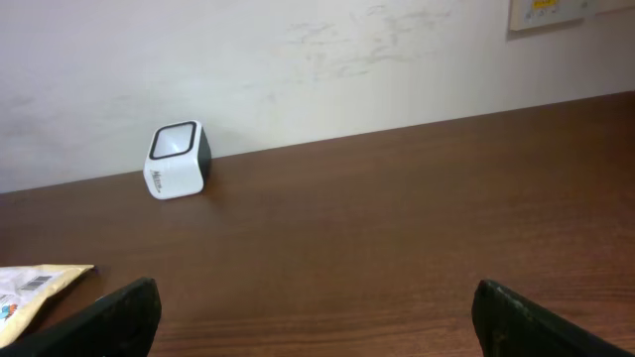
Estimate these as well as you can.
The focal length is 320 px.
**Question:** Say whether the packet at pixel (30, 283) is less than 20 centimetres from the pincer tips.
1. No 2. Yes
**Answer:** 1. No

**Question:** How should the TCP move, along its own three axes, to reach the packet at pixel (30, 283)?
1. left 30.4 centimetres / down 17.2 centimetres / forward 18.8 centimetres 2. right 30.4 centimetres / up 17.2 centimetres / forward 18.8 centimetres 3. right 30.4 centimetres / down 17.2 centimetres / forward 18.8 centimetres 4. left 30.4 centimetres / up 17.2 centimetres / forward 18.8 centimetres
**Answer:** 1. left 30.4 centimetres / down 17.2 centimetres / forward 18.8 centimetres

